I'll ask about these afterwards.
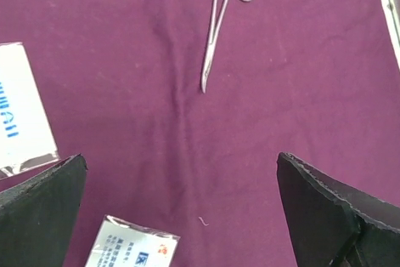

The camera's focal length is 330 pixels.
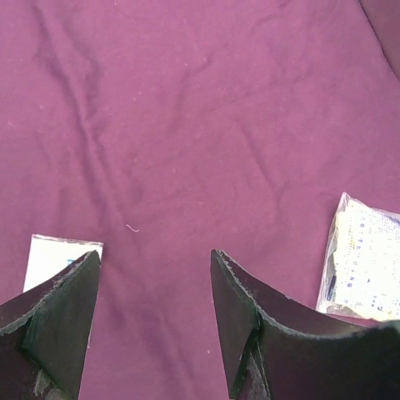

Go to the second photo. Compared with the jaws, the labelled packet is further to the right in the image.
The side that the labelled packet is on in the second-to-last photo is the left.
